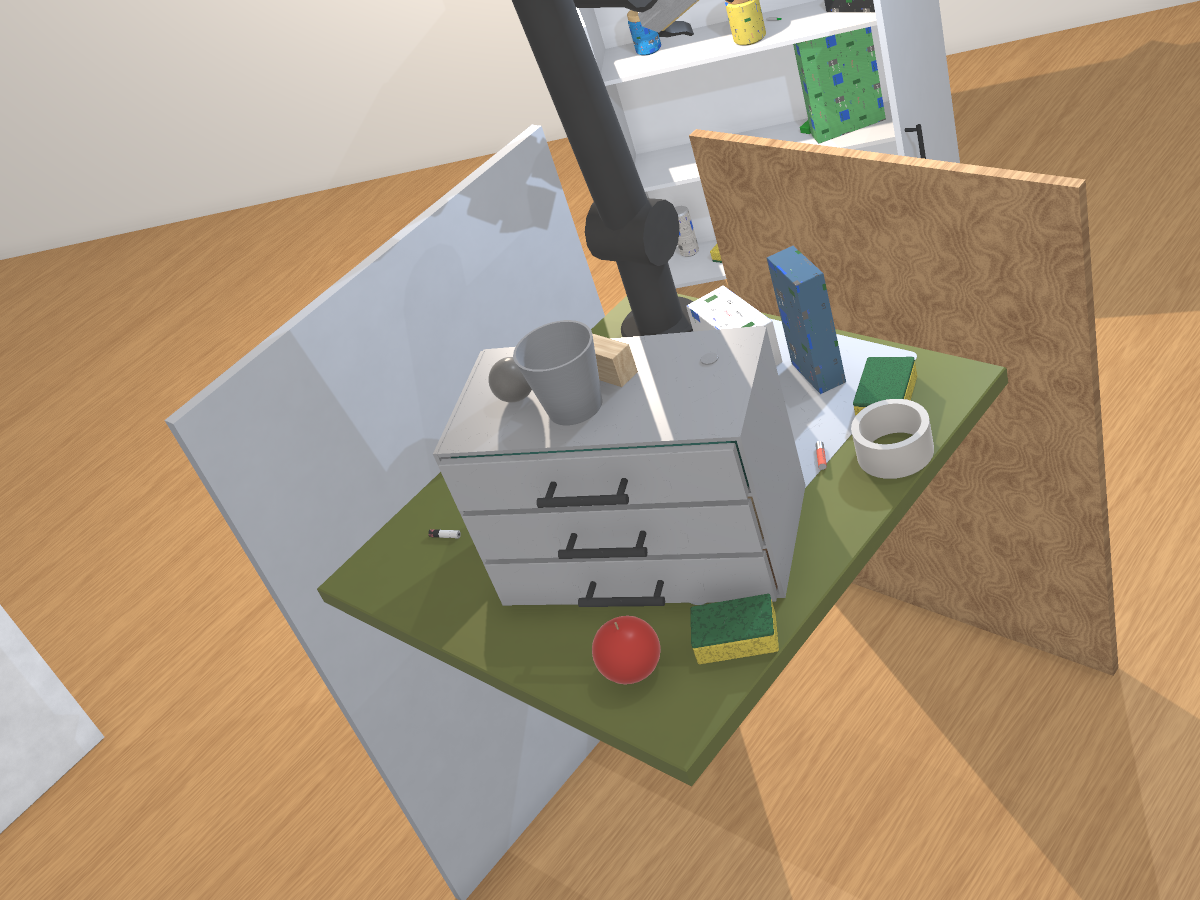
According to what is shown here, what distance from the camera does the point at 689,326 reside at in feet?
6.627

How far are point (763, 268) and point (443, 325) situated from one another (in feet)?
1.874

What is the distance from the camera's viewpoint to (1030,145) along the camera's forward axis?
3.774 m

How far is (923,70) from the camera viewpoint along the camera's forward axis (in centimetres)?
308.1

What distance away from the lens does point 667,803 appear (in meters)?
2.484

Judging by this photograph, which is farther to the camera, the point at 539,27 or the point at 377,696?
the point at 377,696

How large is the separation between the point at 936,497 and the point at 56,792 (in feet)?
6.216

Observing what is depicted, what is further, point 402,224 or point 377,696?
point 402,224

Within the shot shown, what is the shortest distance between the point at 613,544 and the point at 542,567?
0.105m

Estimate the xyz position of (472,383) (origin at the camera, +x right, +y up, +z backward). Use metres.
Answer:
(-0.152, 0.079, -1.676)

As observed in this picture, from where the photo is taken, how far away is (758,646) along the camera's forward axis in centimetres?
155.3

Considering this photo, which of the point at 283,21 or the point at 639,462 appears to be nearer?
the point at 639,462

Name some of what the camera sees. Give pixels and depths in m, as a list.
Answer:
- ball [508,381]: 1.587 m
- sponge [733,629]: 1.556 m

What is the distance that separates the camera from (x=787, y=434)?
5.483ft

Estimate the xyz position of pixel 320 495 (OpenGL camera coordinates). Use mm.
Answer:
(-393, -64, -1975)

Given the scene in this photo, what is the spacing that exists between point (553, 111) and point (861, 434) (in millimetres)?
3003

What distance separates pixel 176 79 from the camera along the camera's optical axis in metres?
4.549

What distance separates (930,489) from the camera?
2417 mm
